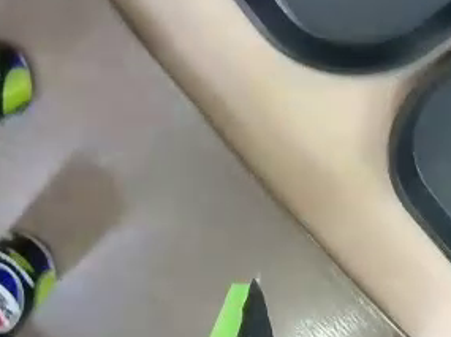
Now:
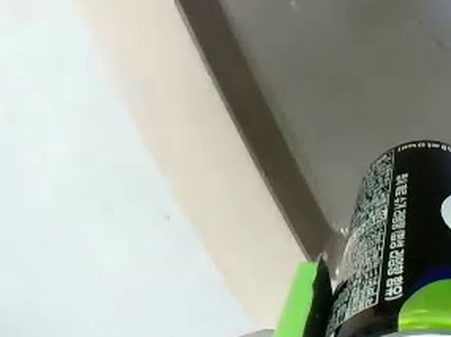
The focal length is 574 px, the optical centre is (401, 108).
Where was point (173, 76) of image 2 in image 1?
out of view
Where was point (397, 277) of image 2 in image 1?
out of view
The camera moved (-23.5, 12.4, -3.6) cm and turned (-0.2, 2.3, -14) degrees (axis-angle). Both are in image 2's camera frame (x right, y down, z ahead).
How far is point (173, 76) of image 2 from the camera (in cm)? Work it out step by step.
Match in image 1: out of view, so can't triangulate
Estimated depth ≈ 39.1 cm
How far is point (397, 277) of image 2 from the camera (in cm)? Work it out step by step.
Match in image 1: out of view, so can't triangulate
Estimated depth ≈ 11.9 cm
